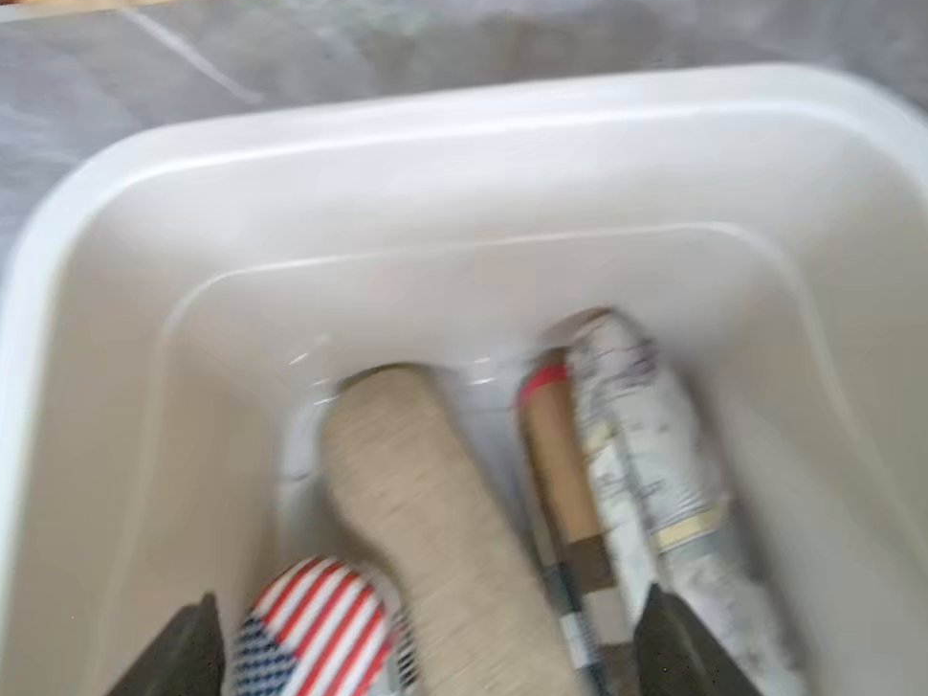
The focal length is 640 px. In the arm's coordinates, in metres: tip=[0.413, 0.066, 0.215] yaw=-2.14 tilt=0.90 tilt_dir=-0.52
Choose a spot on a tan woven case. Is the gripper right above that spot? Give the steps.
Tan woven case: pixel (451, 577)
Spot straight below the gripper: (437, 617)
Gap right in the picture: about 0.006 m
Gap up in the picture: about 0.012 m
Picture right, in the arm's axes = (cos(yaw), sin(yaw)) = (cos(-2.14), sin(-2.14)) = (-0.539, -0.842)
Picture up, in the arm's axes = (-sin(yaw), cos(yaw)) = (0.842, -0.539)
Move = gap right * picture right + gap up * picture up = 0.006 * (-0.539, -0.842) + 0.012 * (0.842, -0.539) = (0.007, -0.012) m
Goal = tip + move = (0.413, 0.066) + (0.007, -0.012) = (0.420, 0.054) m
Distance to move = sqrt(0.007^2 + (-0.012)^2) = 0.014 m
Lined up (within 0.02 m)? 0.014 < 0.02, so yes
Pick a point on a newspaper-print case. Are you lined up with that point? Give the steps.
Newspaper-print case: pixel (647, 437)
Spot straight below the gripper: (437, 617)
Gap right in the picture: about 0.071 m
Gap up in the picture: about 0.052 m
Picture right, in the arm's axes = (cos(yaw), sin(yaw)) = (cos(-2.14), sin(-2.14)) = (-0.539, -0.842)
Picture up, in the arm's axes = (-sin(yaw), cos(yaw)) = (0.842, -0.539)
Move = gap right * picture right + gap up * picture up = 0.071 * (-0.539, -0.842) + 0.052 * (0.842, -0.539) = (0.006, -0.088) m
Goal = tip + move = (0.413, 0.066) + (0.006, -0.088) = (0.419, -0.022) m
Distance to move = sqrt(0.006^2 + (-0.088)^2) = 0.088 m
Lined up (within 0.02 m)? 0.088 >= 0.02, so no
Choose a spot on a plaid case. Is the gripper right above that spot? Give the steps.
Plaid case: pixel (563, 499)
Spot straight below the gripper: (437, 617)
Gap right in the picture: about 0.049 m
Gap up in the picture: about 0.038 m
Picture right, in the arm's axes = (cos(yaw), sin(yaw)) = (cos(-2.14), sin(-2.14)) = (-0.539, -0.842)
Picture up, in the arm's axes = (-sin(yaw), cos(yaw)) = (0.842, -0.539)
Move = gap right * picture right + gap up * picture up = 0.049 * (-0.539, -0.842) + 0.038 * (0.842, -0.539) = (0.006, -0.062) m
Goal = tip + move = (0.413, 0.066) + (0.006, -0.062) = (0.419, 0.004) m
Distance to move = sqrt(0.006^2 + (-0.062)^2) = 0.062 m
Lined up (within 0.02 m)? 0.062 >= 0.02, so no
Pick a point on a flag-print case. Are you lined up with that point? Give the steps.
Flag-print case: pixel (320, 657)
Spot straight below the gripper: (437, 617)
Gap right in the picture: about -0.040 m
Gap up in the picture: about -0.012 m
Picture right, in the arm's axes = (cos(yaw), sin(yaw)) = (cos(-2.14), sin(-2.14)) = (-0.539, -0.842)
Picture up, in the arm's axes = (-sin(yaw), cos(yaw)) = (0.842, -0.539)
Move = gap right * picture right + gap up * picture up = -0.040 * (-0.539, -0.842) + (-0.012) * (0.842, -0.539) = (0.011, 0.040) m
Goal = tip + move = (0.413, 0.066) + (0.011, 0.040) = (0.424, 0.106) m
Distance to move = sqrt(0.011^2 + 0.040^2) = 0.041 m
Lined up (within 0.02 m)? 0.041 >= 0.02, so no
